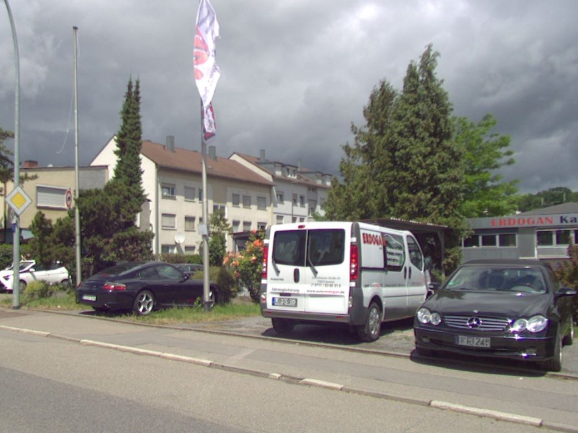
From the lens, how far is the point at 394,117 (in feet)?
99.7

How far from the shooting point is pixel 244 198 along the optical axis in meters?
57.5

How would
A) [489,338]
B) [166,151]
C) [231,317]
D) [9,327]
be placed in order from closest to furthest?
[489,338] < [9,327] < [231,317] < [166,151]

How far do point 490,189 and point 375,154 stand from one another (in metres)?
14.4

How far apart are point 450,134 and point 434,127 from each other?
3.08 feet

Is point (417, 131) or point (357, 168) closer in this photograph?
point (417, 131)

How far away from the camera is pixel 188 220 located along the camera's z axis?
164ft

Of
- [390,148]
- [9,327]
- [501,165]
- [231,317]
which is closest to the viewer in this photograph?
[9,327]

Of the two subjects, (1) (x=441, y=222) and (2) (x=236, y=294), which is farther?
(1) (x=441, y=222)

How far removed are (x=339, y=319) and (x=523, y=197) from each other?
121 ft

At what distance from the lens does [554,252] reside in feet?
106

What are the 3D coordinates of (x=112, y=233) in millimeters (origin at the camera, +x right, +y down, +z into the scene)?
(-5247, 493, 15980)

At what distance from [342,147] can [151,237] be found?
16732 mm

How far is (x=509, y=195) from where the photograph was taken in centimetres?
4263

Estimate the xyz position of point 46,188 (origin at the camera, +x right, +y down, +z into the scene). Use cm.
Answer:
(-1488, -171, 3234)

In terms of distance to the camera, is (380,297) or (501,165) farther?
(501,165)

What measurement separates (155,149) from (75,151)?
1454 inches

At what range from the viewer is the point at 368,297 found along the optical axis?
30.3ft

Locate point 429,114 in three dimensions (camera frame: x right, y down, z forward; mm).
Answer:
(6969, -5041, 30108)

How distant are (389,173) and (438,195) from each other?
268 cm

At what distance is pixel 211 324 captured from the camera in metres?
11.3

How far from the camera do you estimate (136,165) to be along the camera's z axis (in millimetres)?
31953

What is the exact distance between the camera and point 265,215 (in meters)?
60.5
